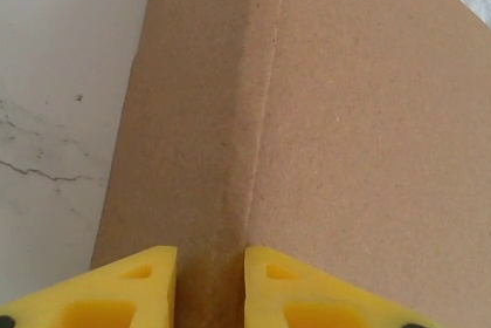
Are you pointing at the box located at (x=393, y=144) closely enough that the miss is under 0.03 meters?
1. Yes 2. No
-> 2
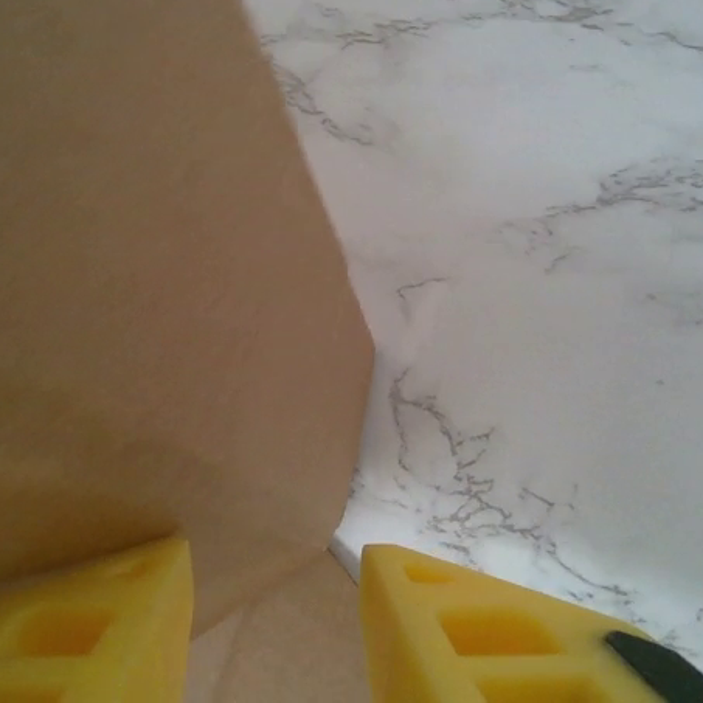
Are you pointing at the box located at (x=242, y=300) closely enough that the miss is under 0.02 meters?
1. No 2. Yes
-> 1
